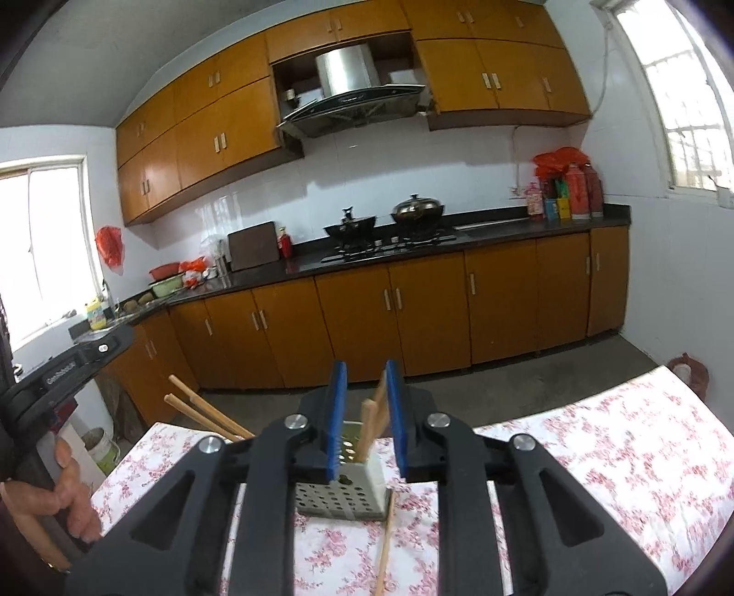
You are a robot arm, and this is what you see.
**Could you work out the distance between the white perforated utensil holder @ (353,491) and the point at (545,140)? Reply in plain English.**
Looks like 7 feet.

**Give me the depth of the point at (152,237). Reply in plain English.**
Close to 7 feet.

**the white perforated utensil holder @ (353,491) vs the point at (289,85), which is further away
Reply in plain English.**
The point at (289,85), by depth.

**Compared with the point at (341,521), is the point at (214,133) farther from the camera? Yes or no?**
yes

